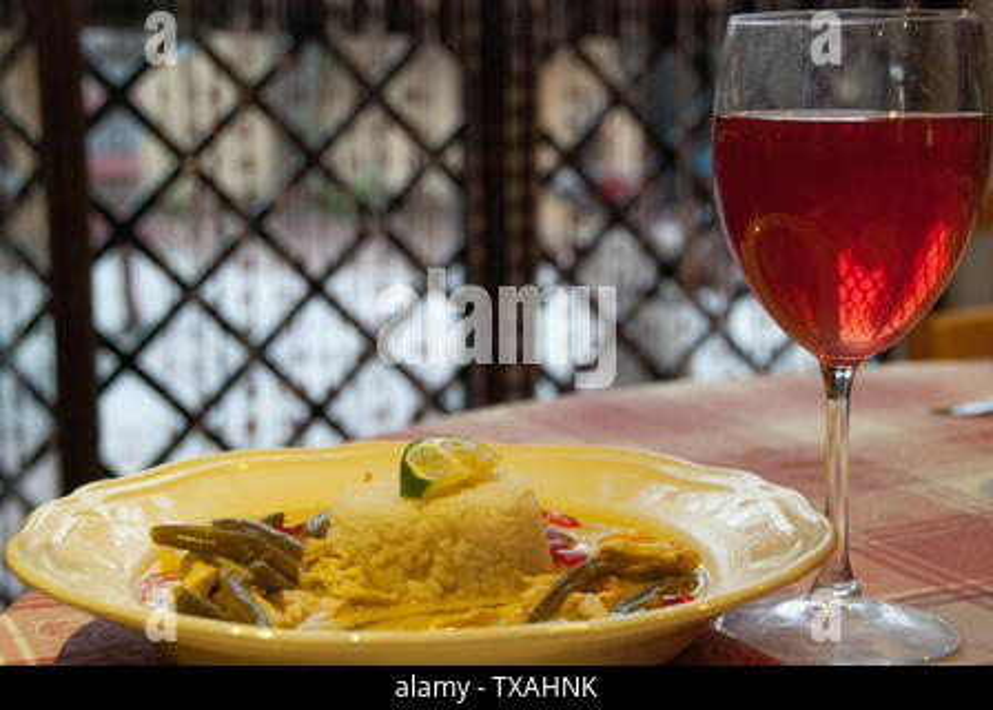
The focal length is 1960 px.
The red wine in glass has a width of 7.5 cm.
The overall length of the wine glass base works out to 7.1 cm.
The real width of the green bean at (227, 544) is roughly 0.7 cm.
At full length, the wine glass stem measures close to 6.8 cm.
The lime slice lies at roughly 59.5 cm from the camera.
